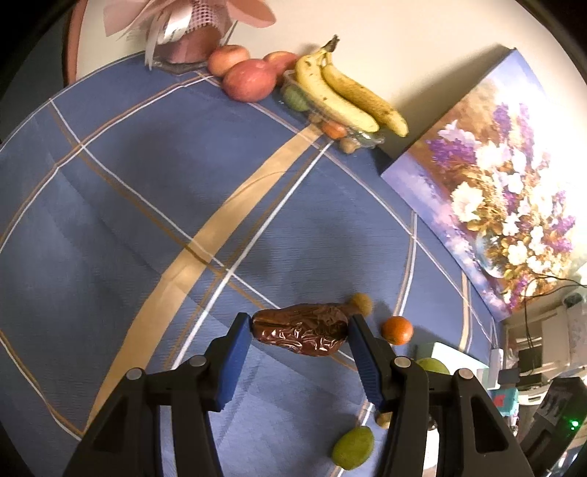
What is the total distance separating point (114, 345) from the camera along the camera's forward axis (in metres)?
0.120

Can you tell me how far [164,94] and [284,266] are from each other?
11.52 inches

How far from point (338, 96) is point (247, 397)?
15.63 inches

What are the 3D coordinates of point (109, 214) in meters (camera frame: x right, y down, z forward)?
(-0.166, -0.039, 0.146)

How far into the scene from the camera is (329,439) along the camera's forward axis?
0.556 feet

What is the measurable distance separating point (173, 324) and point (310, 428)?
0.154 m

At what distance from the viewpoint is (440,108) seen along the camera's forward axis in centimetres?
28.3

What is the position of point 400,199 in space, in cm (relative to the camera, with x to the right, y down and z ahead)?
(18.3, -10.3, 36.2)

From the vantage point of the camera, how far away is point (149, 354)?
133 millimetres

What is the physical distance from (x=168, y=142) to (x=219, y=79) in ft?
0.599

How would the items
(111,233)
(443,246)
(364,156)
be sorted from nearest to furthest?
1. (111,233)
2. (364,156)
3. (443,246)

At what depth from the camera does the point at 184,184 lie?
0.190 metres

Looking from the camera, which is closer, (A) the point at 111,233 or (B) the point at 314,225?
(A) the point at 111,233

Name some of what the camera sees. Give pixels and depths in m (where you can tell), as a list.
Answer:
- wrinkled brown date (302, 328): 0.112 m
- pink bouquet (183, 26)
- back edge stand bananas (345, 91): 0.280 m
- flower painting (495, 183)

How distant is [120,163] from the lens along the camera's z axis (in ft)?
0.532

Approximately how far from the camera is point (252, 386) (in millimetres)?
161

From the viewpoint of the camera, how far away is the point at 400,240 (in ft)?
1.029

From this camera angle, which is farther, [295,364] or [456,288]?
[456,288]
